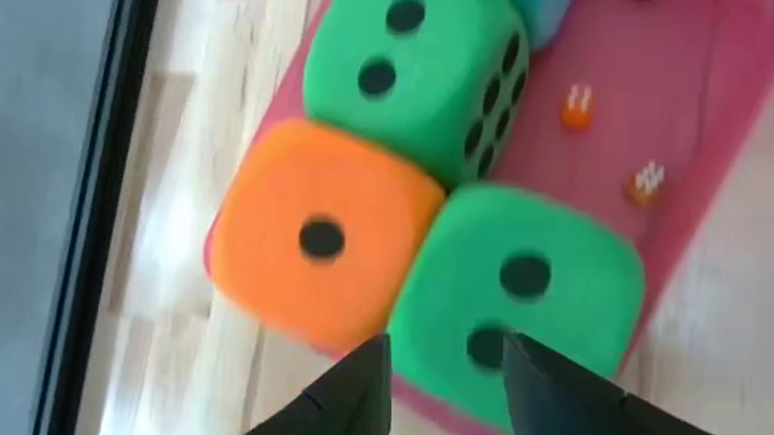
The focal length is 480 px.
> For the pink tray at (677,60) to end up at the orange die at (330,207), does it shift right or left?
Left
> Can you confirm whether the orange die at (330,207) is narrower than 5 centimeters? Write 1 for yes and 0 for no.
0
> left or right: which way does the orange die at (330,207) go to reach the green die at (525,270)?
Right
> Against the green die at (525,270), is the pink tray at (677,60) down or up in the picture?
Up
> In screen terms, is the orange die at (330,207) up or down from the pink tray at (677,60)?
Down
